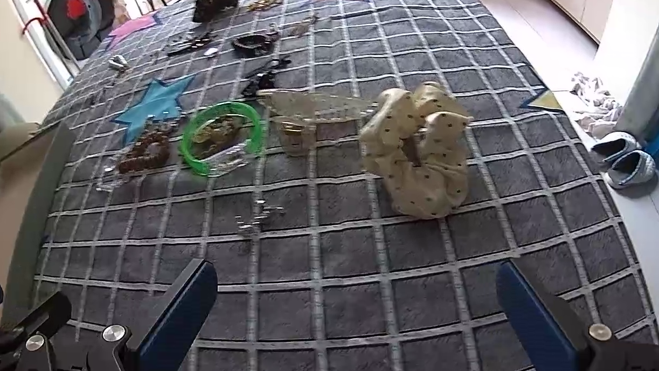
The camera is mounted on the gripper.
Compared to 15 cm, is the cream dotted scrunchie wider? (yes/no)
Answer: no
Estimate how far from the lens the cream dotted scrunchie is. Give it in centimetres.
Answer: 21.1 cm
